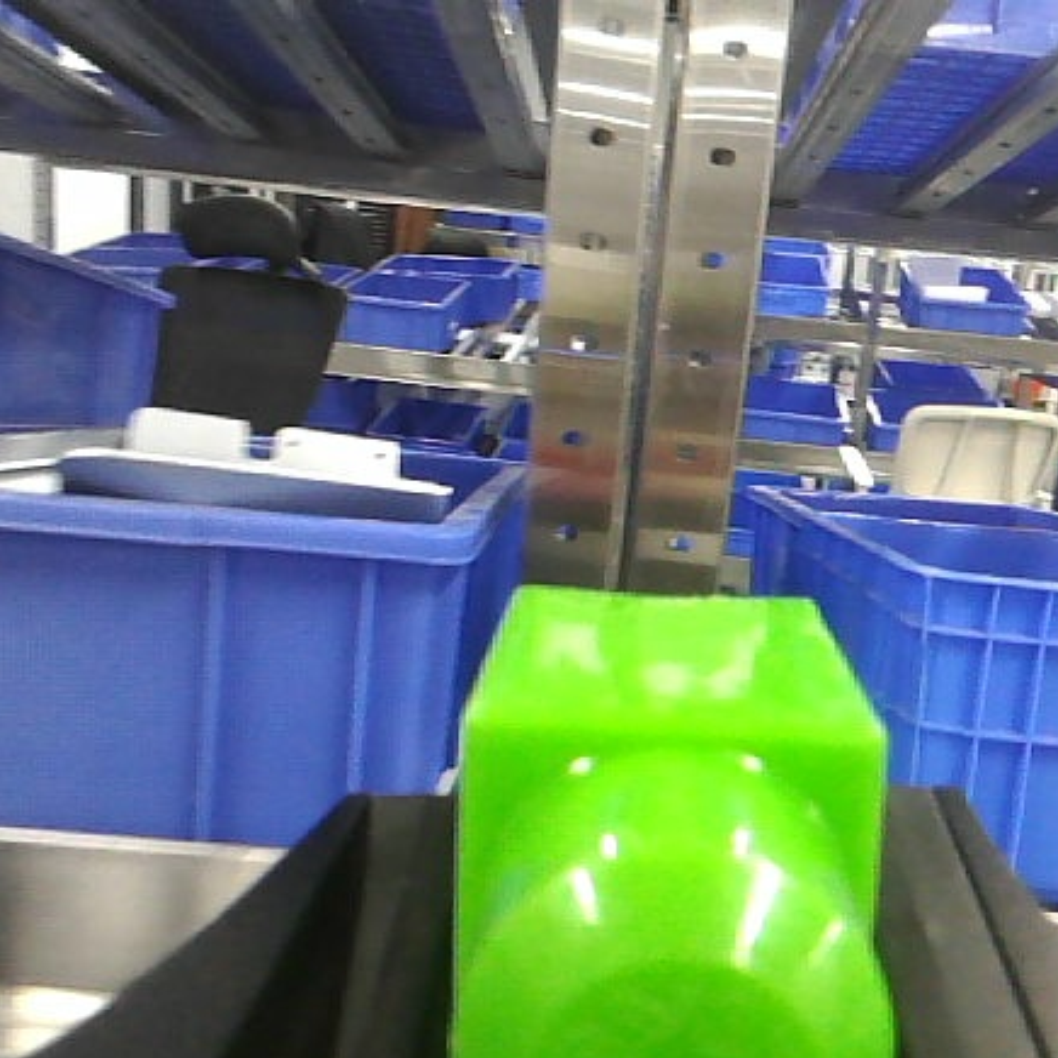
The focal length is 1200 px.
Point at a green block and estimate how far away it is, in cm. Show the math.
Position in the image: (673, 777)
Edge pixels: (457, 876), (879, 876)
Span in pixels = 879 − 457 = 422 px
True span ≈ 3.0 cm
Depth = focal length × true span / span in pixels = 1200 × 3.0 / 422 = 8.5 cm
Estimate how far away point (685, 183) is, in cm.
56.2
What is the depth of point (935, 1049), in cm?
7.7
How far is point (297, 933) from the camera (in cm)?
8.6
